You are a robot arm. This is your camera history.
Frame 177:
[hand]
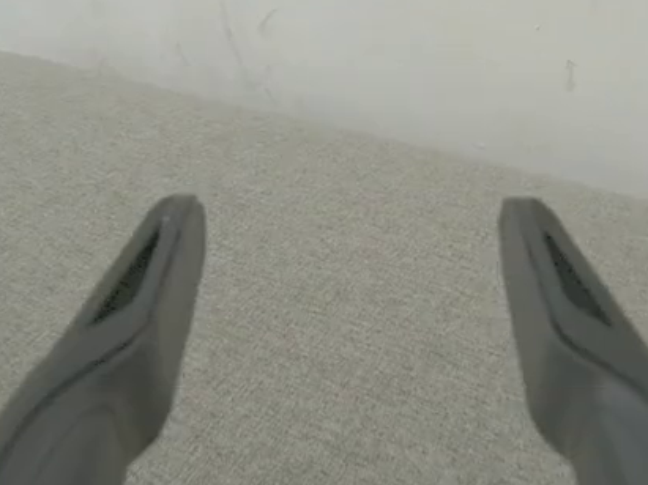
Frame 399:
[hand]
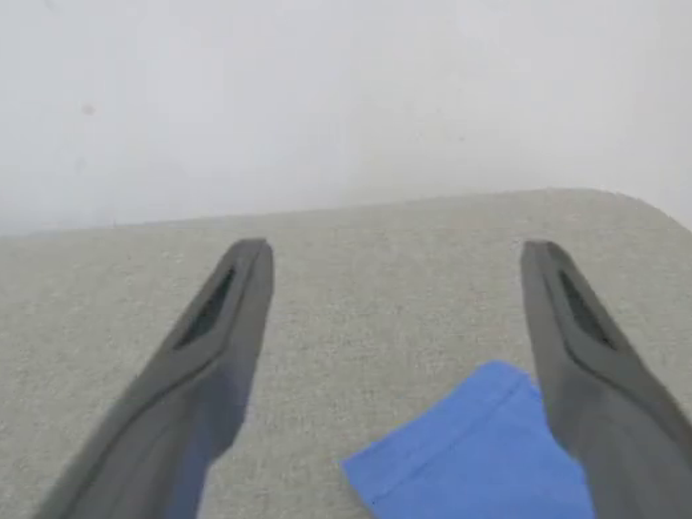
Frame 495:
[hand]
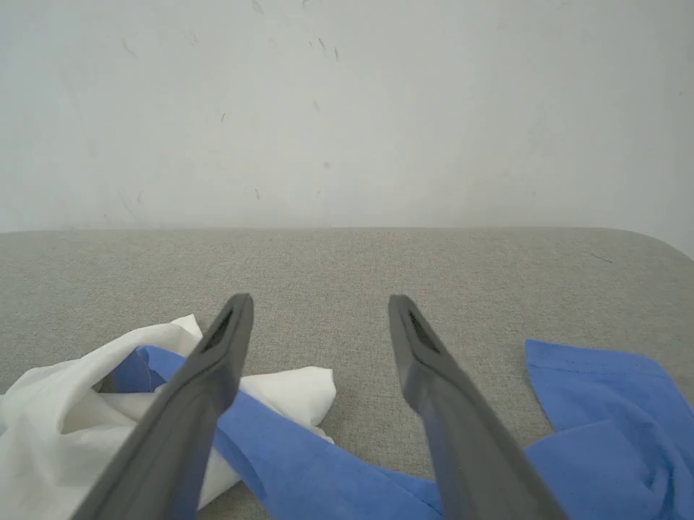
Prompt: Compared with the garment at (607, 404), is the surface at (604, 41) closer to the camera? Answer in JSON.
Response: {"answer": false}

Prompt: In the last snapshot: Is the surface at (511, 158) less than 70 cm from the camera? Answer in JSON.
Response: {"answer": true}

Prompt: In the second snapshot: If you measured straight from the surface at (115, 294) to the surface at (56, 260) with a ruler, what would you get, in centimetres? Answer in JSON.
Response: {"answer_cm": 6.8}

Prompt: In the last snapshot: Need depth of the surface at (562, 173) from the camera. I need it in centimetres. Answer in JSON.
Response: {"answer_cm": 54.5}

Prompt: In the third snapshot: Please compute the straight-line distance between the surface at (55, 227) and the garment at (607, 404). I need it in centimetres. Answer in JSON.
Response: {"answer_cm": 91.3}

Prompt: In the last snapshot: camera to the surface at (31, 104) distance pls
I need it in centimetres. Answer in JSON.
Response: {"answer_cm": 53.7}

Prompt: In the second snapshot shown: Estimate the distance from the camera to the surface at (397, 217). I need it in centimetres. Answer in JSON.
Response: {"answer_cm": 46.9}

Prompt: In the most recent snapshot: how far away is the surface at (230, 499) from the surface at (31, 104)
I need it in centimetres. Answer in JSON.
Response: {"answer_cm": 68.6}

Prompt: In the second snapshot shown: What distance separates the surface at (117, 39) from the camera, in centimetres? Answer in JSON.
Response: {"answer_cm": 51.7}

